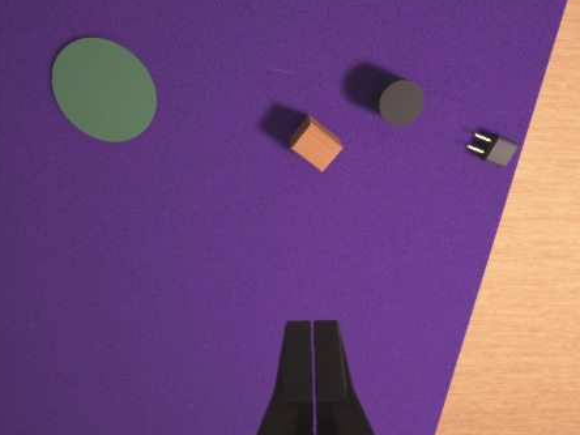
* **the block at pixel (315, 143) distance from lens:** 35.3 centimeters
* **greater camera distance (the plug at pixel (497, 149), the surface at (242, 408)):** the surface at (242, 408)
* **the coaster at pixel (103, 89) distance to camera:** 36.2 centimeters
